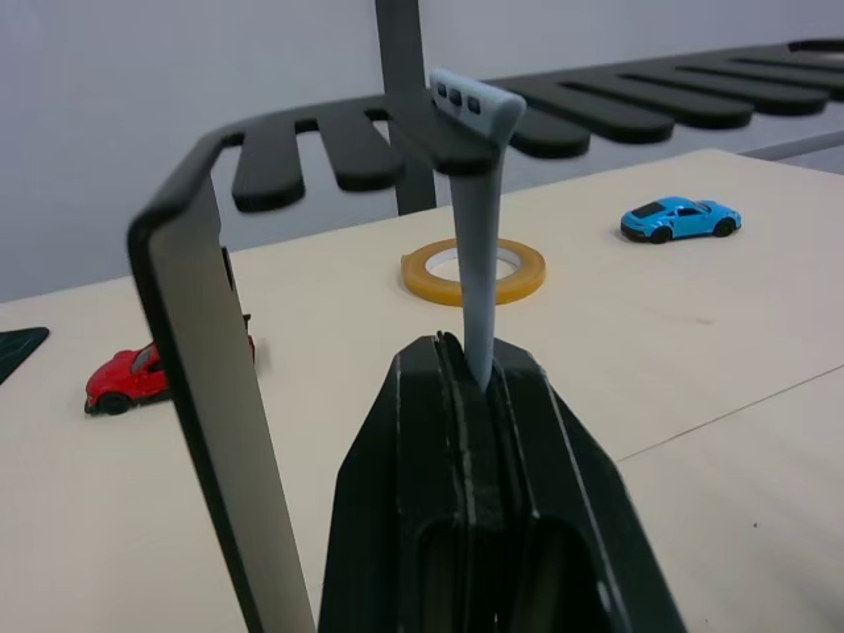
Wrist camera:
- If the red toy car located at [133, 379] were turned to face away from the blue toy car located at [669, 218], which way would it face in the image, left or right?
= left
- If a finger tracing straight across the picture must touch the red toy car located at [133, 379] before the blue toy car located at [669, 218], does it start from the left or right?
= left
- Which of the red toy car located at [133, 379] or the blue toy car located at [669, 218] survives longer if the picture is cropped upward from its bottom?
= the blue toy car
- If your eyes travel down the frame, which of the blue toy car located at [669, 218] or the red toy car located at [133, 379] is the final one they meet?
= the red toy car
